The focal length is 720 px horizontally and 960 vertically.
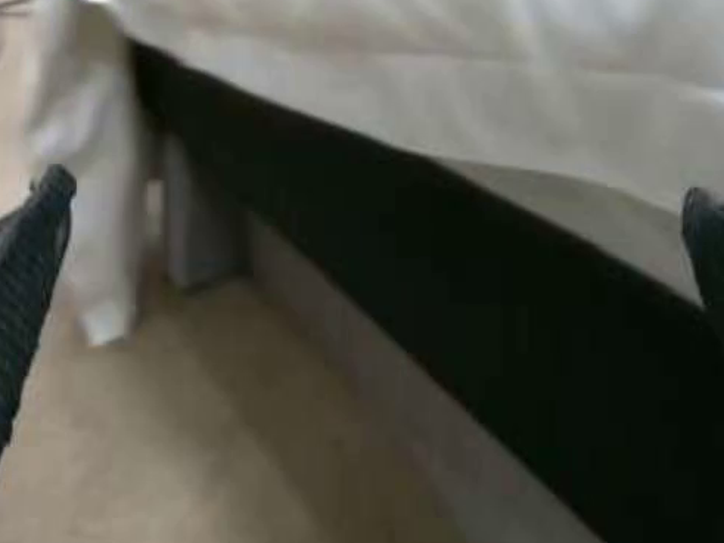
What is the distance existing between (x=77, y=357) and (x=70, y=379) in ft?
0.088

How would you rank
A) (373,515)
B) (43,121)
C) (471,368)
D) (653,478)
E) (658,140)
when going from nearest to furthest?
(658,140)
(653,478)
(471,368)
(373,515)
(43,121)

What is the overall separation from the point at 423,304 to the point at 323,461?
190 millimetres

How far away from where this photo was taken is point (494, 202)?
1.453 ft

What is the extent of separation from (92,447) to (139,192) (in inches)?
10.73

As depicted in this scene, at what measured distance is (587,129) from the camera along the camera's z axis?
312 mm

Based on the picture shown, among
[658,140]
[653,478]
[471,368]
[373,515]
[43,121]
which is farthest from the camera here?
[43,121]

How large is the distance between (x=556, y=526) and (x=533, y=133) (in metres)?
0.244

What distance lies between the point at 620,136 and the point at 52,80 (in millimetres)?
622

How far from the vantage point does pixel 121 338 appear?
0.771 metres

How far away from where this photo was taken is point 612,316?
0.396 meters

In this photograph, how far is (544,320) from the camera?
1.432ft

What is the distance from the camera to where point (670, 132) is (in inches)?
10.80

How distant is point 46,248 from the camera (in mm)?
107

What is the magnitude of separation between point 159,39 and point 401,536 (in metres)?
0.402

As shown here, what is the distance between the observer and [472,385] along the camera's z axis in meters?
0.502

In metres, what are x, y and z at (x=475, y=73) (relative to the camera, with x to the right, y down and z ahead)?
(0.056, -0.074, 0.357)

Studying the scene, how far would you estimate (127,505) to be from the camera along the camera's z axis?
1.947 ft

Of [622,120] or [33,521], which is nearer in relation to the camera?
[622,120]

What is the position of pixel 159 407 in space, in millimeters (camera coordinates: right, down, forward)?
(-196, 99, 693)

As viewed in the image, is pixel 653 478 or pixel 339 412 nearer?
pixel 653 478

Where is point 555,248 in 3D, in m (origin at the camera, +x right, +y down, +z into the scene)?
(0.110, -0.010, 0.416)

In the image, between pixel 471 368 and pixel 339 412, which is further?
pixel 339 412
